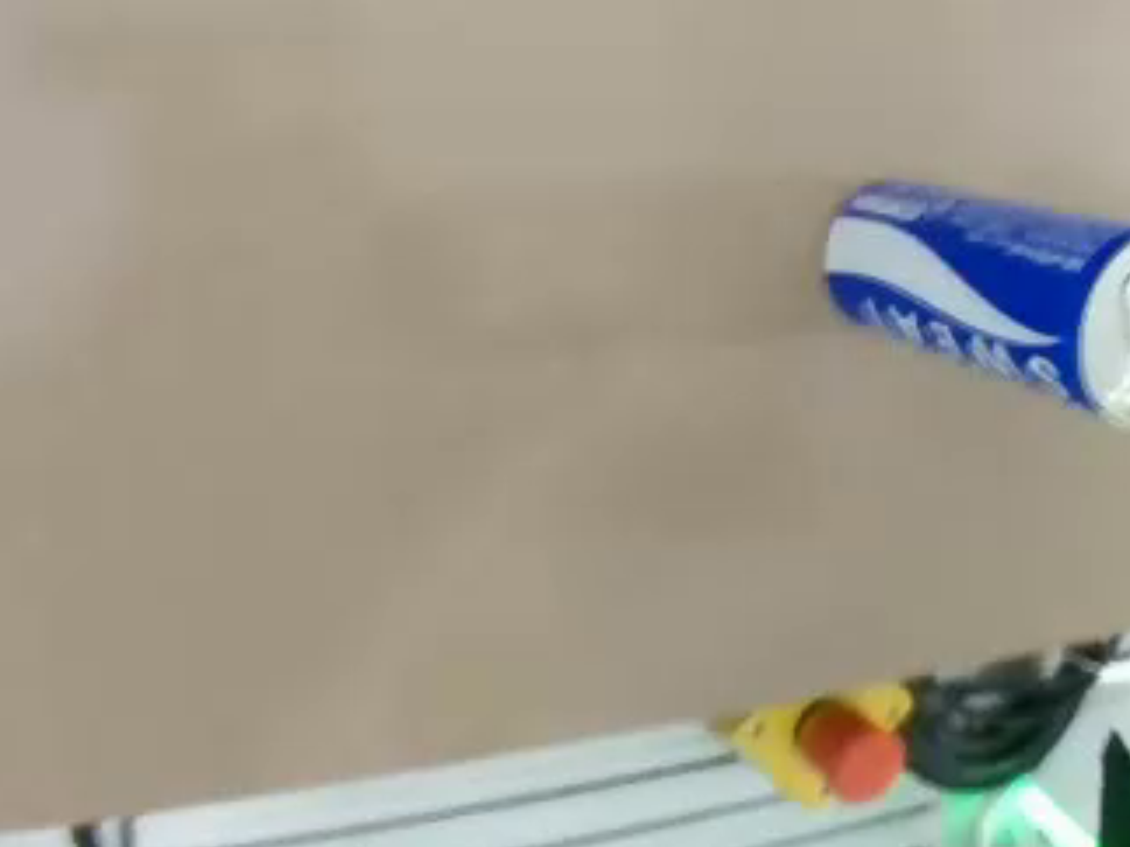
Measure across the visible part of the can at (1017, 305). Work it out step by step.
Physical size: about 4.8 cm
Edge pixels: (1004, 376), (1037, 207)
Size in the image = sqrt((1037 - 1004)^2 + (376 - 207)^2) = 172 px
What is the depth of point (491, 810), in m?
0.58
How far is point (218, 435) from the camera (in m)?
0.35
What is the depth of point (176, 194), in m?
0.33
